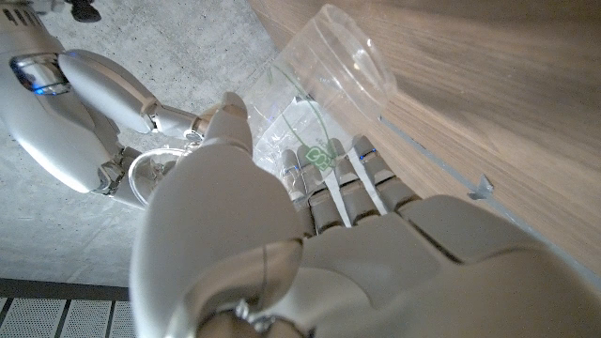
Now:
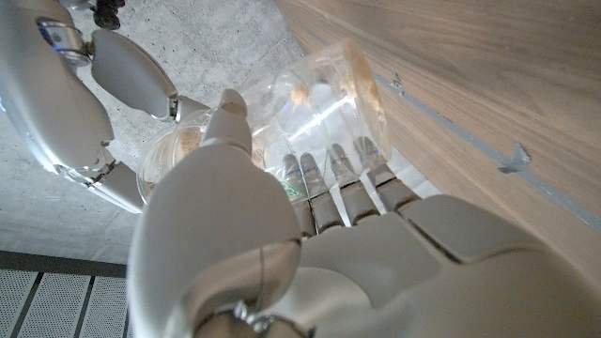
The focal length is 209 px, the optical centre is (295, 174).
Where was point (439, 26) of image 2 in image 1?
[406, 66]
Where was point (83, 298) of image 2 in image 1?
[57, 322]
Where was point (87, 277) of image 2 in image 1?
[62, 301]
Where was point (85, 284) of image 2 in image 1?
[60, 309]
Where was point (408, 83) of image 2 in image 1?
[384, 109]
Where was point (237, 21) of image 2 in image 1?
[225, 40]
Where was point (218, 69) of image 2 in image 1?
[206, 85]
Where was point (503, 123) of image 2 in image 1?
[468, 154]
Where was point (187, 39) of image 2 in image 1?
[174, 57]
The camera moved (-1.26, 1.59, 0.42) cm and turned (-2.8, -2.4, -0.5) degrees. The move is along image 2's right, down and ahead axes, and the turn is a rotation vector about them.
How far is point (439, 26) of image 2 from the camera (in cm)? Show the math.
Same point in image 1: (406, 66)
Lens distortion: small, but non-square pixels can throw off triangulation
Estimated depth ~ 17.2 cm
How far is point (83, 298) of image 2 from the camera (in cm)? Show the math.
Same point in image 1: (57, 322)
Lens distortion: small, but non-square pixels can throw off triangulation
Estimated depth ~ 106.7 cm
